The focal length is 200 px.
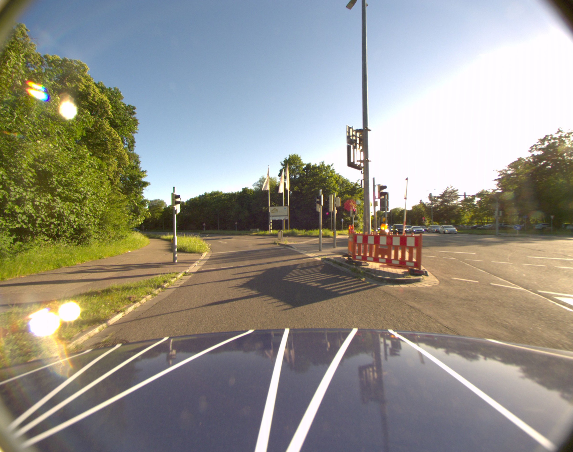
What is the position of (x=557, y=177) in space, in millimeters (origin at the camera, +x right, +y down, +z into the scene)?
(44902, -8517, 33451)

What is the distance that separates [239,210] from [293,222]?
81.1ft

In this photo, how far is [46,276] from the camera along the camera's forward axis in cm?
701

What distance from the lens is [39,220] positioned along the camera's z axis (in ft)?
32.0

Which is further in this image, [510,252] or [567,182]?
[567,182]

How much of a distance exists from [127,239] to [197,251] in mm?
8711

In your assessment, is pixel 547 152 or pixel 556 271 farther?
pixel 547 152

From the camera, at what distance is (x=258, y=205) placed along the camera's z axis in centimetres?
6106

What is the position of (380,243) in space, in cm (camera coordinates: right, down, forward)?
(295, 48, 636)

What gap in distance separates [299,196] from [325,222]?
33.1 feet

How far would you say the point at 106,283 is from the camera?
247 inches

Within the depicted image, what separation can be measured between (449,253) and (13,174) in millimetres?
19254

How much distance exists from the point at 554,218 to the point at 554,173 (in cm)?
922

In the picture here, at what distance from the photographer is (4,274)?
6.19 m

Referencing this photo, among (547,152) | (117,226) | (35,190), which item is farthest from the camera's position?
(547,152)

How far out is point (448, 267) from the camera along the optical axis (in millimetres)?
7404

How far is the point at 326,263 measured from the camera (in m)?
8.56

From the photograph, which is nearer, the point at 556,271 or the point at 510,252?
the point at 556,271

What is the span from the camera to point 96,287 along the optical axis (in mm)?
5796

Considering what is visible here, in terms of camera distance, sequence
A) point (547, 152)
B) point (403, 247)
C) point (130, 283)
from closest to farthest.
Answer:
point (403, 247) < point (130, 283) < point (547, 152)

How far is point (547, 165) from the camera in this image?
33301 mm

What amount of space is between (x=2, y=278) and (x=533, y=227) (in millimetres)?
83840

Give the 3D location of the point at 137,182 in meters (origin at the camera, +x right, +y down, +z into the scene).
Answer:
(-19.94, -6.13, 26.78)
